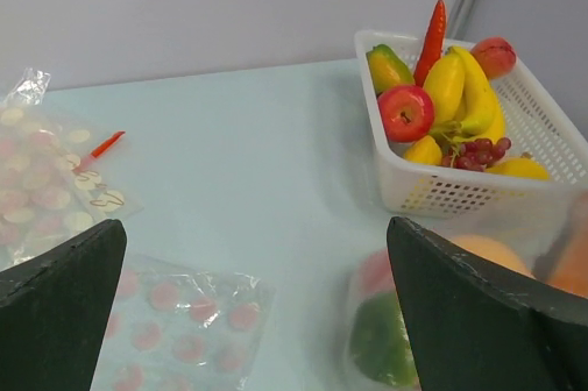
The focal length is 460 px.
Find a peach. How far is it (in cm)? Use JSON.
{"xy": [495, 55], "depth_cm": 67.1}
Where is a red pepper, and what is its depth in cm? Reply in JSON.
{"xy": [436, 32], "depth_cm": 69.0}
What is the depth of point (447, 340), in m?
0.104
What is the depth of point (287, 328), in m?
0.432
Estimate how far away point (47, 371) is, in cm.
9.6
